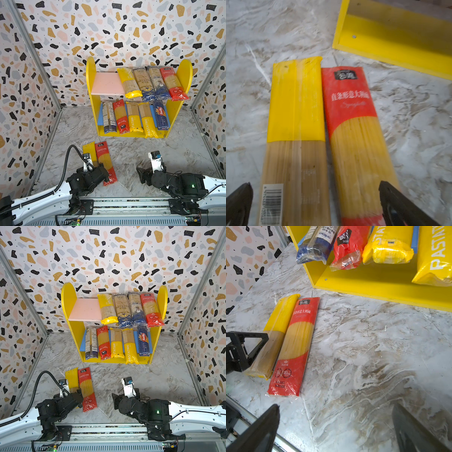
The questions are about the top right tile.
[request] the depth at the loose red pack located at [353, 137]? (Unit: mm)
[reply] 179 mm
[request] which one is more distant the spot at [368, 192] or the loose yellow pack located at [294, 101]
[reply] the loose yellow pack located at [294, 101]
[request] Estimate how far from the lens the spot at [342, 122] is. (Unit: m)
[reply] 0.186 m
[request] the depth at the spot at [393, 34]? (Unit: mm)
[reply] 342 mm
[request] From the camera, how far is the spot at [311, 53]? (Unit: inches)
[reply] 10.5 in
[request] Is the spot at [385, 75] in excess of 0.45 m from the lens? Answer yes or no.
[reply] no
